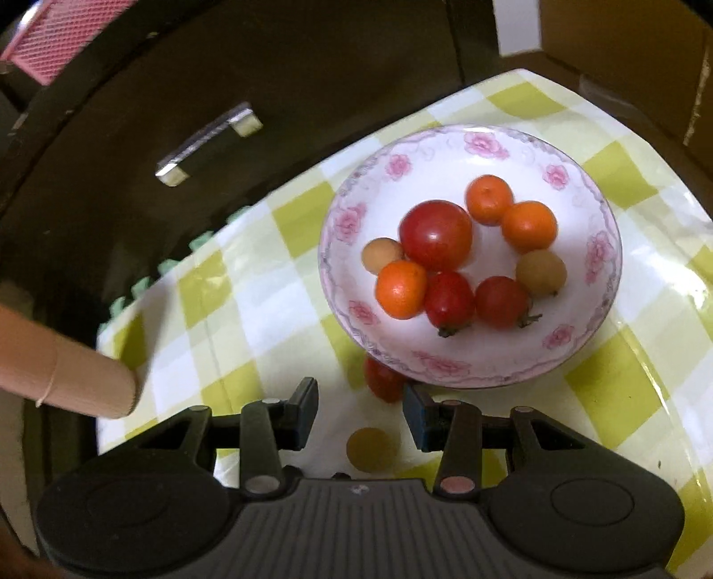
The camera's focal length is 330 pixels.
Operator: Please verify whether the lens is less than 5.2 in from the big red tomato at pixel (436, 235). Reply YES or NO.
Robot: NO.
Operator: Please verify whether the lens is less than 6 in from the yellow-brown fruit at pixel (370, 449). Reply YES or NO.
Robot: NO.
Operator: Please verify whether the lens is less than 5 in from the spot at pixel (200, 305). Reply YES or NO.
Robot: NO.
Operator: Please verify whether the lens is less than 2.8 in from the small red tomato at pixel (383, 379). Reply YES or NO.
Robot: NO.
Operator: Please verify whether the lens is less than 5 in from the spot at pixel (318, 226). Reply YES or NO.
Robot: NO.
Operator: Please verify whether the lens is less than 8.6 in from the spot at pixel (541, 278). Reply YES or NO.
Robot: YES.
